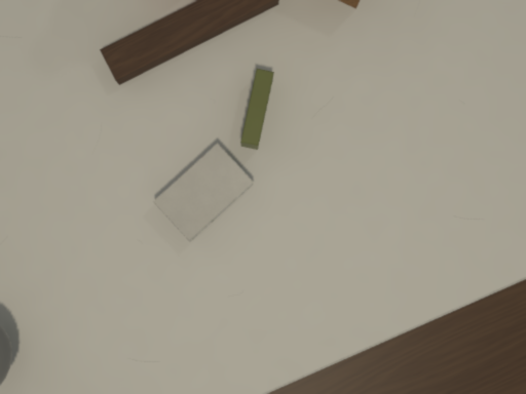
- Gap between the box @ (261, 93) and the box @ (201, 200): 1.3 centimeters
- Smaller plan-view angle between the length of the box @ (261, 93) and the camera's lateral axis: 78°
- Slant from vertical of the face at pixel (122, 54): 90°
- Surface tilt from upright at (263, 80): 90°
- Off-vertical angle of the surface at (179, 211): 90°
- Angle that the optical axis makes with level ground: 87°
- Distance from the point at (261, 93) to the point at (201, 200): 9.3 centimeters
